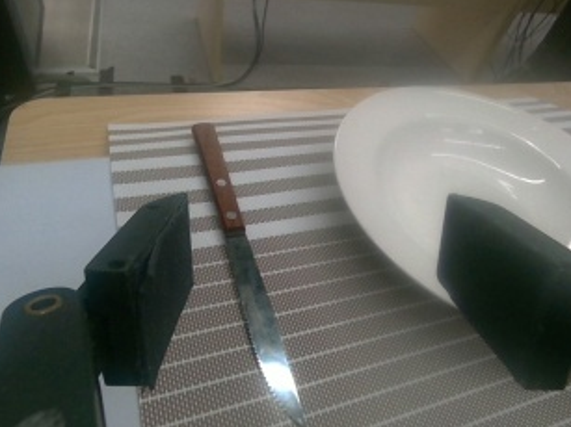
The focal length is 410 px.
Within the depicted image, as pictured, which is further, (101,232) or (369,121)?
(369,121)

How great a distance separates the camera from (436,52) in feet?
6.497

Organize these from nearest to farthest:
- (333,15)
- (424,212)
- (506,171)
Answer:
(424,212) < (506,171) < (333,15)

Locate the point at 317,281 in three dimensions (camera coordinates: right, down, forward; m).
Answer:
(0.018, 0.039, 0.233)

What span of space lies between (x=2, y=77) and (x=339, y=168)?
1255mm

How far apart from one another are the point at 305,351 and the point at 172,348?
0.066 metres

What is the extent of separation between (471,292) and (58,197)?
235mm

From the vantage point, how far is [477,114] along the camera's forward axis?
320 millimetres

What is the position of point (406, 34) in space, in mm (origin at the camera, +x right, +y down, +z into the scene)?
(620, -923, 2088)

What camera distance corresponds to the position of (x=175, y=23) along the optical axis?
1815mm

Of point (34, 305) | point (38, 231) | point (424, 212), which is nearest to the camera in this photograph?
point (34, 305)

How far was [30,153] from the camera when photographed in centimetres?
28.3

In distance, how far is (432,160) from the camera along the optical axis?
0.997 feet

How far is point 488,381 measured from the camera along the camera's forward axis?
211mm

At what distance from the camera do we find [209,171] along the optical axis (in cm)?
26.7

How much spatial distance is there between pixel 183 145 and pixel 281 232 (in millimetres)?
102

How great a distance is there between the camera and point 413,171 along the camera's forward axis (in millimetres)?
293

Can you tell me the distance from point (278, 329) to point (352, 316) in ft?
0.140

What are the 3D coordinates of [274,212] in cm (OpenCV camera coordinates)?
(-0.7, -0.1, 26.2)

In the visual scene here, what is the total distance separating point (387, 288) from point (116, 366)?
0.620ft

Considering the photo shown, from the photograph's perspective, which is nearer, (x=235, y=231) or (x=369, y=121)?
(x=235, y=231)

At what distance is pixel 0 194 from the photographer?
9.32 inches

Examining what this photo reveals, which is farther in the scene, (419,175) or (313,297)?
(419,175)
